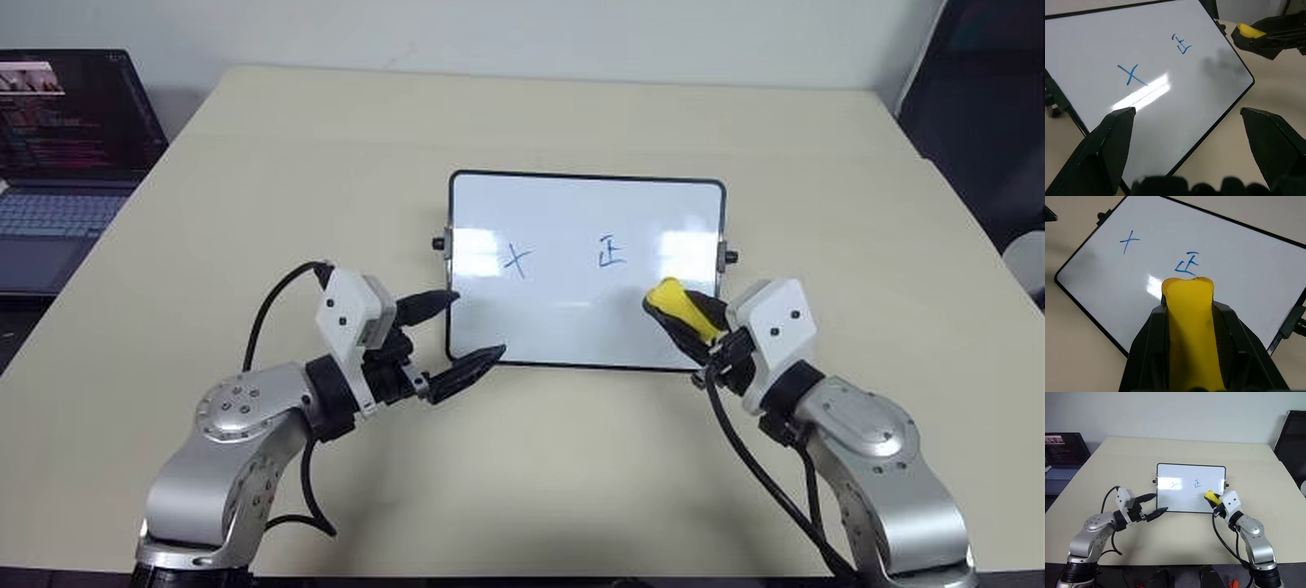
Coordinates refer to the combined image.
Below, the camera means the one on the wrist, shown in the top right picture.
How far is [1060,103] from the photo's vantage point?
5.24 inches

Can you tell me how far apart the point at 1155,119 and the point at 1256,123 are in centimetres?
11.4

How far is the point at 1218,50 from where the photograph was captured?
285 mm

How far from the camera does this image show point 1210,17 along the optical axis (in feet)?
1.020

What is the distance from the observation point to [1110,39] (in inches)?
7.27

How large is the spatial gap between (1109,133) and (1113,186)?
0.023 m

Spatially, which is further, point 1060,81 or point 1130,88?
point 1130,88

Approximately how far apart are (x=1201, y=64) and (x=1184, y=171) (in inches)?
6.12

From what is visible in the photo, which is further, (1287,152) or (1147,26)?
(1147,26)

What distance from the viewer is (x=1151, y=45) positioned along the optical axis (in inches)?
8.33

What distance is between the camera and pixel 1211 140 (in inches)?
8.40

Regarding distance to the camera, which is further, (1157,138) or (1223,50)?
(1223,50)

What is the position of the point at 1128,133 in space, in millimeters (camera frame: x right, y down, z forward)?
(-27, 19, 90)

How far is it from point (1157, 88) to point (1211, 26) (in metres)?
0.186

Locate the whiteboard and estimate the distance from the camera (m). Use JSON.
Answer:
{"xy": [1098, 45], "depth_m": 0.175}

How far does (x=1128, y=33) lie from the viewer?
0.658 ft

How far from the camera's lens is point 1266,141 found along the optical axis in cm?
7.6

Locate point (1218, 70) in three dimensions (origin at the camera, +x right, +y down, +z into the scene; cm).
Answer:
(7.1, -4.8, 26.4)
